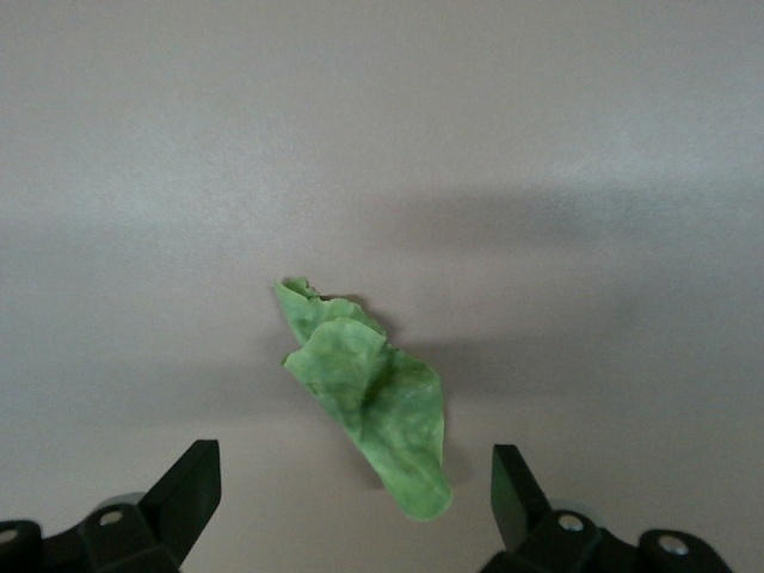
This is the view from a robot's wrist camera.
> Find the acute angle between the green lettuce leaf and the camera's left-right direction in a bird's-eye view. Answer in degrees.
Around 53°
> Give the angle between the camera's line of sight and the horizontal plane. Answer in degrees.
Around 81°
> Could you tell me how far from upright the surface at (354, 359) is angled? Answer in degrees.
Around 66°
